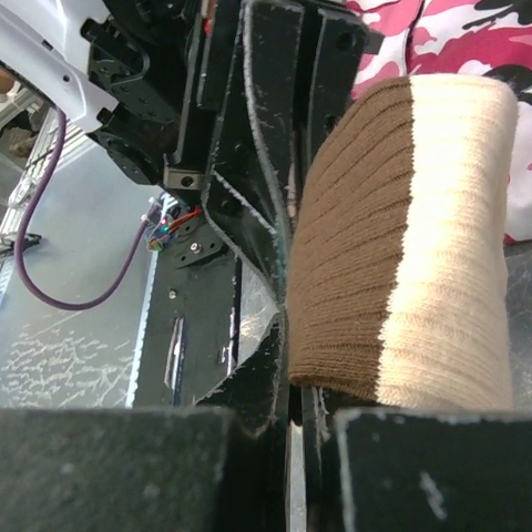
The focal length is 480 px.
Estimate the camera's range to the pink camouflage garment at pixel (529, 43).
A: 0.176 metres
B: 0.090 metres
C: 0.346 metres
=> C: 0.346 metres
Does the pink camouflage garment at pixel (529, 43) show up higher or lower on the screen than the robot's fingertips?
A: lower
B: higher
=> B: higher
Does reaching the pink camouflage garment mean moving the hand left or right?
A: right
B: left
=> A: right
